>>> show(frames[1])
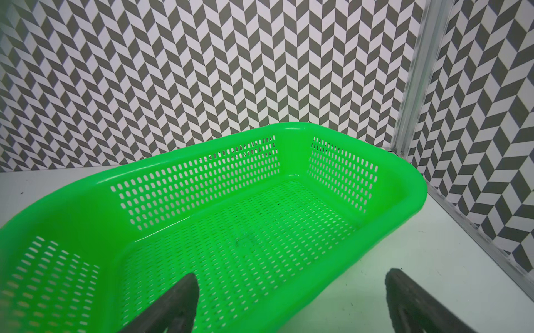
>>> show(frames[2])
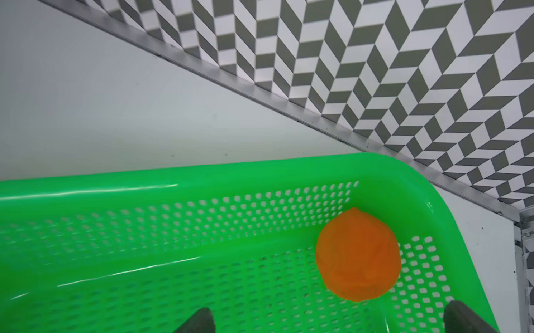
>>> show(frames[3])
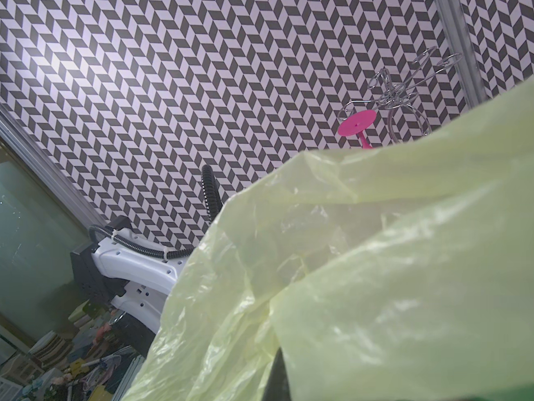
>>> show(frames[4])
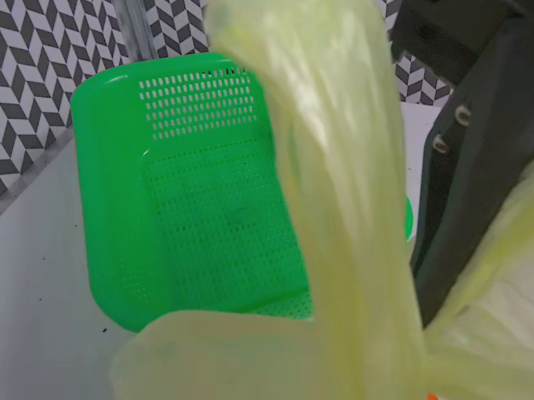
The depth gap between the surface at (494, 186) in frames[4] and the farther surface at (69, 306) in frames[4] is 36.0cm.
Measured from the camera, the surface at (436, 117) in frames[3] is 68.2cm away.
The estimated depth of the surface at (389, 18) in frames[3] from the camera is 59.8cm.
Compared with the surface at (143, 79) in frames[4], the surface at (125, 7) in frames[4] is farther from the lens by 19.4cm.
